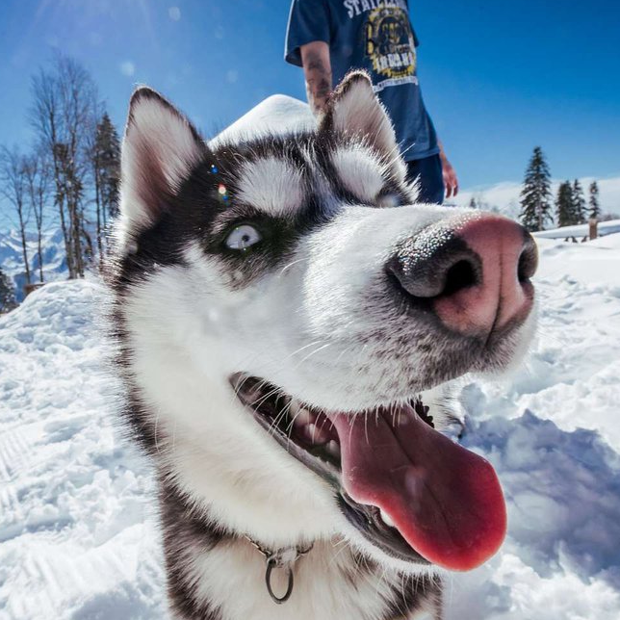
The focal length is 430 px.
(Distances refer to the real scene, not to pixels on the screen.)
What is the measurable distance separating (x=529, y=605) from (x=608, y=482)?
3.06ft

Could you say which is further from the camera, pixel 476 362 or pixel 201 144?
pixel 201 144

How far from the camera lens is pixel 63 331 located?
8.26 metres

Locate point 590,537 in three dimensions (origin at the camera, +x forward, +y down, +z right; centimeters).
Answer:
(220, 117, 144)

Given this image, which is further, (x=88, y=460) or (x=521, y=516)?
(x=88, y=460)

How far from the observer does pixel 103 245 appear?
2174 millimetres

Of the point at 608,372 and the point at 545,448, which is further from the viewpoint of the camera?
the point at 608,372

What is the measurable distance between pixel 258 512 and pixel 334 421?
1.85 ft

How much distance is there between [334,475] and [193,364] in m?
0.63

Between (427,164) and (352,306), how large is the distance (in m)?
2.66

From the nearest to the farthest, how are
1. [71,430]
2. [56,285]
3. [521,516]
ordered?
[521,516] → [71,430] → [56,285]

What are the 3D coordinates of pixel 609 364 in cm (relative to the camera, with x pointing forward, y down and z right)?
(367, 47, 261)

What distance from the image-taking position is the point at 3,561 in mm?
2598

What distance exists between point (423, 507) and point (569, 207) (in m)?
65.1

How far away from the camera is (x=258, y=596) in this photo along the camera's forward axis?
1572 millimetres

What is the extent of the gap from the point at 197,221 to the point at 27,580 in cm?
220

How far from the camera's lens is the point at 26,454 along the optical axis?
3.89m

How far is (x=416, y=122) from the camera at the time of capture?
3.15 m

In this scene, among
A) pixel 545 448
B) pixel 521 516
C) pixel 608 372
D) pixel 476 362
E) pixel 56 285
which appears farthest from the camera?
pixel 56 285

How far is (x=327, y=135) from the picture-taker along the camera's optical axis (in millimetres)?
2166

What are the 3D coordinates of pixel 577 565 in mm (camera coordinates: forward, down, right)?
(2074, 1235, 1294)

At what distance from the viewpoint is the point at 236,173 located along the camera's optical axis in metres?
1.73

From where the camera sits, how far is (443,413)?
1.80 meters
